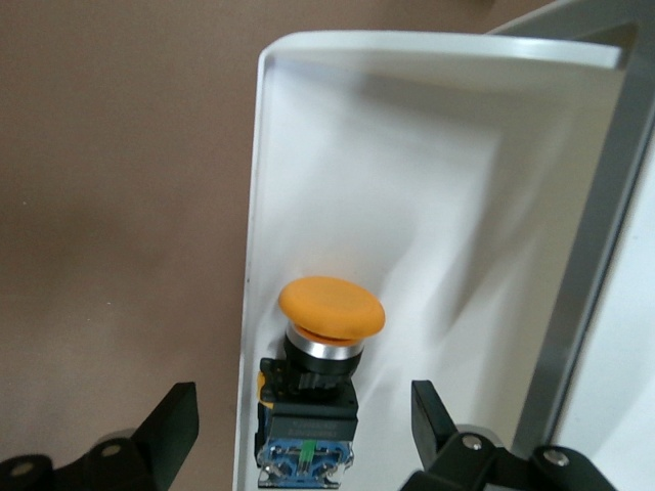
Prompt: Tell me how far into the scene point column 113, row 228 sits, measured from the camera. A rough figure will do.
Response: 346 mm

Prompt: Tell me how far into the scene point column 500, row 188 sits, measured from the camera. A rough figure will do.
Response: 144 mm

Prompt: Tell me how far into the scene point column 264, row 426 sits, measured from the camera. A rough figure will do.
Response: 143 mm

Prompt: Tell me how far into the scene point column 485, row 430 sits, measured from the camera. A rough figure will do.
Response: 148 mm

Prompt: Tell me how far into the scene point column 464, row 457 sits, measured from the camera. A rough figure will do.
Response: 100 mm

